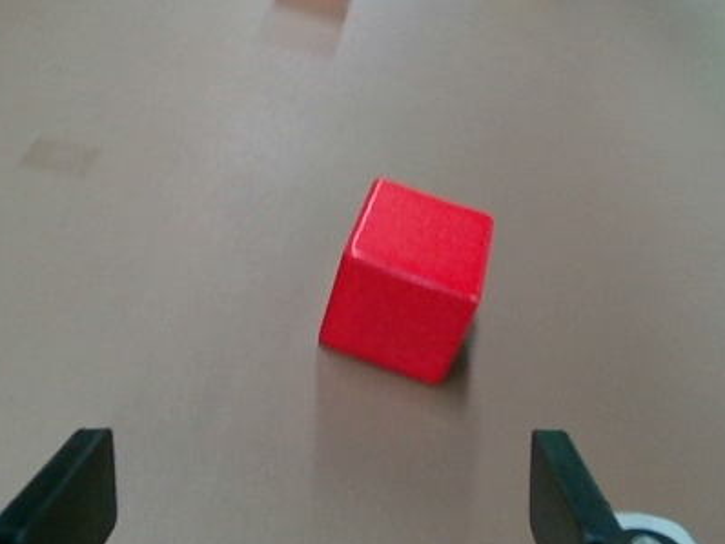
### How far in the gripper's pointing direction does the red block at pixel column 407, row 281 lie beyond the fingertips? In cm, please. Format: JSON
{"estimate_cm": 8.0}

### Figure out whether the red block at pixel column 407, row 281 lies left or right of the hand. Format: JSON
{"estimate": "right"}

